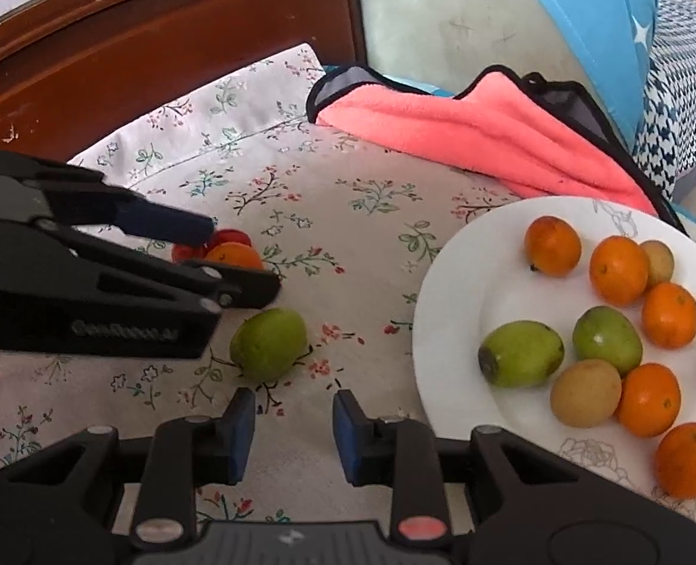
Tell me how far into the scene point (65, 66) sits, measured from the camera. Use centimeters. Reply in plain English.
It's roughly 28.5 cm from the lens.
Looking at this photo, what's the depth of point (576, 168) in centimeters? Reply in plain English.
That's 26.0 cm.
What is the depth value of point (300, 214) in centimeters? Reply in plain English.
About 27.6 cm from the camera.
